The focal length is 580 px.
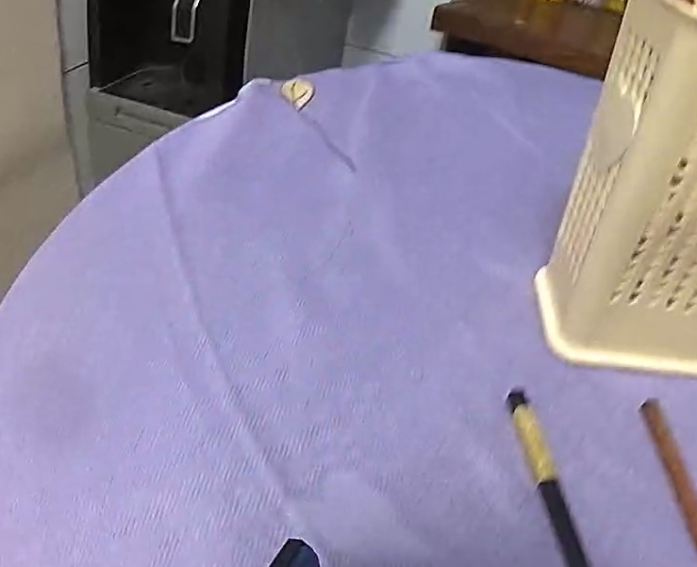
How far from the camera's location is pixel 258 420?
0.203 metres

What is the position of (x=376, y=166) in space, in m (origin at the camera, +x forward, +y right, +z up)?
(0.338, 0.014, 0.069)

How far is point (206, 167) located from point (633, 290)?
0.785ft

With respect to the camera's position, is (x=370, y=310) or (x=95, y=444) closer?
(x=95, y=444)

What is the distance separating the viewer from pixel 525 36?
0.680 m

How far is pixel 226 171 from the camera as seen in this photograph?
1.069 ft

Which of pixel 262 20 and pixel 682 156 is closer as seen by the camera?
pixel 682 156

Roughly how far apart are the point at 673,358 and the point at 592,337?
4.4 centimetres

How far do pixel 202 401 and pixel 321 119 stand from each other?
23.1 cm

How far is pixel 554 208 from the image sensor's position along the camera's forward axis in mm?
323

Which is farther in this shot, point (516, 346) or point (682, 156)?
point (516, 346)

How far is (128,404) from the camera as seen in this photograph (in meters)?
0.206

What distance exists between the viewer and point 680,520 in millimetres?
173

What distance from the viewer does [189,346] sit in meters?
0.229

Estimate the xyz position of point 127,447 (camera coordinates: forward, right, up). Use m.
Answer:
(0.192, -0.082, -0.053)

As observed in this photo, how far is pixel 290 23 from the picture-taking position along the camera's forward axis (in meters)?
0.754

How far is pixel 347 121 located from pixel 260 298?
175 mm

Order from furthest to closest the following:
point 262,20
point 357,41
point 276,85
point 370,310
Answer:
point 357,41, point 262,20, point 276,85, point 370,310

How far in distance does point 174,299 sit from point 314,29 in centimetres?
68.4

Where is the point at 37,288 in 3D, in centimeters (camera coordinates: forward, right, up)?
(25.3, -15.3, 0.5)

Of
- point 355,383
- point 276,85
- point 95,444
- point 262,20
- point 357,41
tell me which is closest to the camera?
point 95,444

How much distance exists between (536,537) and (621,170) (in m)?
0.130

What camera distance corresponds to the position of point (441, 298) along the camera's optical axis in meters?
0.257
